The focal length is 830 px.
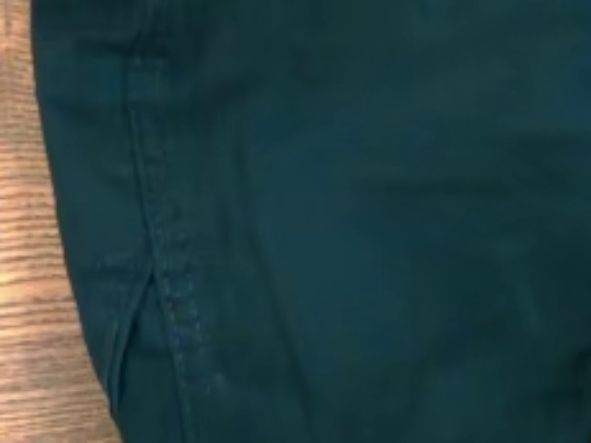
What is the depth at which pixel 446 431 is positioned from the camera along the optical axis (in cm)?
24.4

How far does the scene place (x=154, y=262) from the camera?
0.223 metres

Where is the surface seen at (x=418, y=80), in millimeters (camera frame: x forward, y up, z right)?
(254, 41, 35)

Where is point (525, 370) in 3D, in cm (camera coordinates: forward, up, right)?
(25.5, -4.4, 6.6)

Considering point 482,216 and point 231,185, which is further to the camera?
point 482,216

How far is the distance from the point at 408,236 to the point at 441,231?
0.011m

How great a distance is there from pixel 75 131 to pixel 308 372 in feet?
0.303

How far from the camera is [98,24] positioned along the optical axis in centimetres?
22.5

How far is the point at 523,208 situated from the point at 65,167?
0.136 meters

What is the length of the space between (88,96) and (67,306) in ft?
0.191

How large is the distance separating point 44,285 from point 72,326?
14mm

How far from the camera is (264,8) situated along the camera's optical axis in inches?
9.45

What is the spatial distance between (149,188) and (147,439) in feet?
0.224

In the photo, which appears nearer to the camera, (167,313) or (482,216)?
(167,313)

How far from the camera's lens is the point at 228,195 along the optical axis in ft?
0.759

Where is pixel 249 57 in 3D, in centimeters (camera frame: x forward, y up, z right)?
(23.8, 4.6, -1.4)

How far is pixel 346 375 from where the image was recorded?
0.774 ft

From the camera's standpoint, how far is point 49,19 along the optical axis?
224 mm

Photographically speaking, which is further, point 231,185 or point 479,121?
point 479,121

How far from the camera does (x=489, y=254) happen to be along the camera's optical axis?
256 millimetres

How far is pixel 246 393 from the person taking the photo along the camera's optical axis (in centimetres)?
22.7
